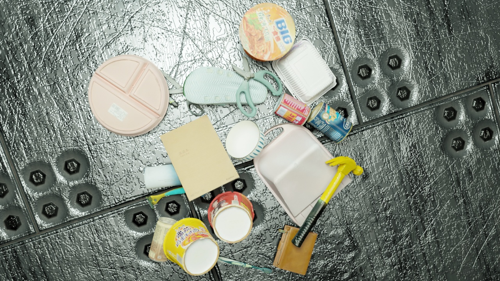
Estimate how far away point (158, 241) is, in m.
0.999
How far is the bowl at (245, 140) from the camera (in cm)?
102.0
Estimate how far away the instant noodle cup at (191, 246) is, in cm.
98.8
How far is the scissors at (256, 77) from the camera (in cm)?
100.7
